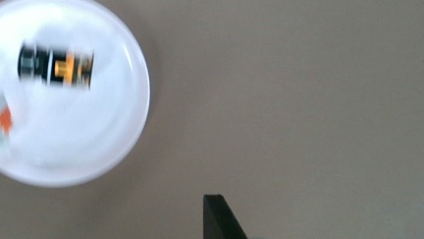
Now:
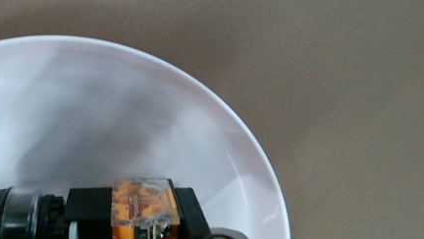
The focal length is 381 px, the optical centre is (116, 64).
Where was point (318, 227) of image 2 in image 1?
[173, 78]
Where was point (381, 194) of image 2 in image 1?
[200, 60]
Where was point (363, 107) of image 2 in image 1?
[187, 20]
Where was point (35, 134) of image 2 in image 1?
[41, 37]
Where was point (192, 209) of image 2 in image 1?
on the gripper
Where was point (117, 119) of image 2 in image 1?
[76, 29]
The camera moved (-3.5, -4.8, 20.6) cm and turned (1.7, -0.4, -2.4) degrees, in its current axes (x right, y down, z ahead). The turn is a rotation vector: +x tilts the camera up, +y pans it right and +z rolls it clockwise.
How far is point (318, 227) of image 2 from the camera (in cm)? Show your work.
Same point in image 1: (173, 78)
Lens distortion: small
With the camera's turn undone = (173, 78) rotated by (-1.7, 0.4, 2.4) degrees = (175, 92)
Shift in x = 175 - 318 = -143 px
Pixels from centre = 175 - 116 = 59 px
Depth = (focal length × move right - pixels from centre × move ahead) / shift = (381 × (-3.5) - 59 × 20.6) / (-143) = (-1333.5 - 1215.4) / (-143) = -2548.9 / (-143) = 17.8 cm
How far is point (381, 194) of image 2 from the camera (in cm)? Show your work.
Same point in image 1: (200, 60)
Lens distortion: small
With the camera's turn undone = (200, 60) rotated by (-1.7, 0.4, 2.4) degrees = (203, 75)
Shift in x = 203 - 381 = -178 px
Pixels from centre = 203 - 116 = 87 px
Depth = (focal length × move right - pixels from centre × move ahead) / shift = (381 × (-3.5) - 87 × 20.6) / (-178) = (-1333.5 - 1792.2) / (-178) = -3125.7 / (-178) = 17.6 cm
